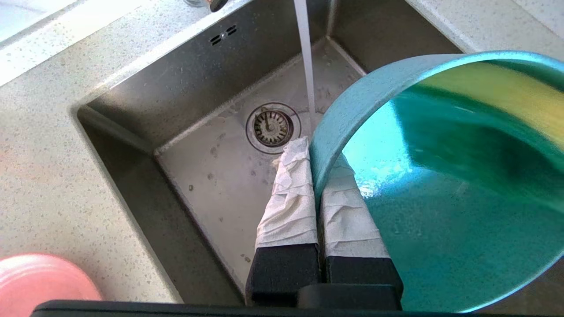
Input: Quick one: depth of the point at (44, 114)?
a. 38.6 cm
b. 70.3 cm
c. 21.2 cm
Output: a
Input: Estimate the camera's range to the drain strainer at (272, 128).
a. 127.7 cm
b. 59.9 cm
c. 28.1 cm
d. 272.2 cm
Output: b
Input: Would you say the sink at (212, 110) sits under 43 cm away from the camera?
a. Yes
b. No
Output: b
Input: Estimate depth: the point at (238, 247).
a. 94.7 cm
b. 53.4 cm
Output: b
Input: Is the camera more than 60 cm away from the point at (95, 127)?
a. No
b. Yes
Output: a
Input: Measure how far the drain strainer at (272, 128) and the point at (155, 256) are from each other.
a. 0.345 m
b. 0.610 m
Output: a
